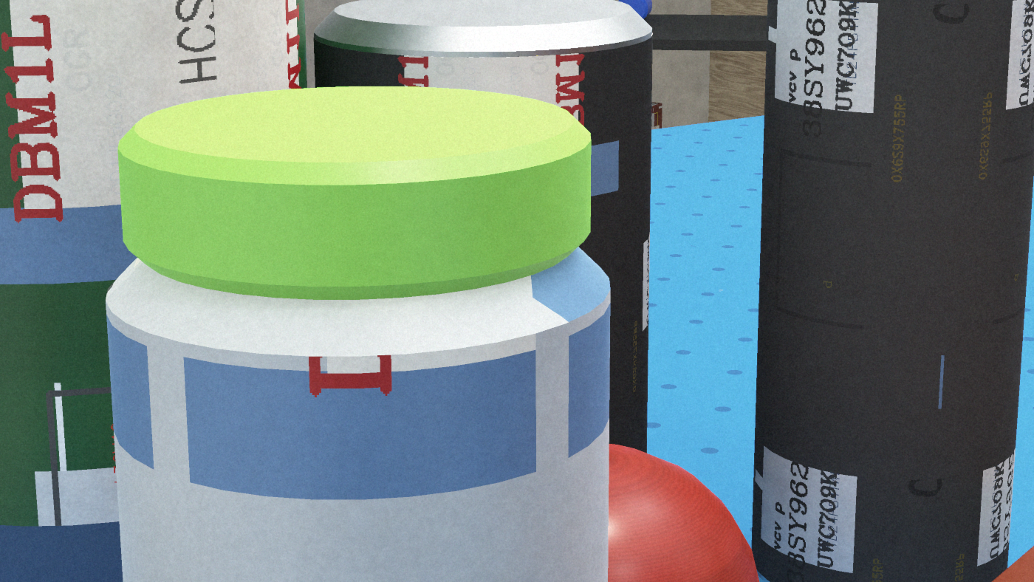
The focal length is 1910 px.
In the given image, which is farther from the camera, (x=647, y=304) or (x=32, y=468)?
(x=647, y=304)

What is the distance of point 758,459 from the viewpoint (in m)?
0.395

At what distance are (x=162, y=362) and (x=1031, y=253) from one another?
0.525m

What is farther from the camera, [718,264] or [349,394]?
[718,264]

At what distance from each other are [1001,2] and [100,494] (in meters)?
0.185

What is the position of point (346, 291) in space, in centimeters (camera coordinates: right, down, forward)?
(-1.8, 0.0, 20.4)

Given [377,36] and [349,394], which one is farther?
[377,36]

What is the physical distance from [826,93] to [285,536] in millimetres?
184

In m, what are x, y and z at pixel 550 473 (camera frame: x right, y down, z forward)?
(0.004, 0.021, 0.217)

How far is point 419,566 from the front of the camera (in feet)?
0.688

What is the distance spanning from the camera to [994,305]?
36.8 cm

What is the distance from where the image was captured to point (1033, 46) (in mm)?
361

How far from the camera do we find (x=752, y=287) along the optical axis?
0.641 m

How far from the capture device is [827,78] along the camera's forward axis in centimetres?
35.8

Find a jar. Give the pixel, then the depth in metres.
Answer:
(360, 341), 0.203 metres

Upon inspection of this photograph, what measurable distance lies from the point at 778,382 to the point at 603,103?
71 mm

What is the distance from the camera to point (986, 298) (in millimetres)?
366

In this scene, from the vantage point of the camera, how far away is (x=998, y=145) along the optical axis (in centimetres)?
35.9
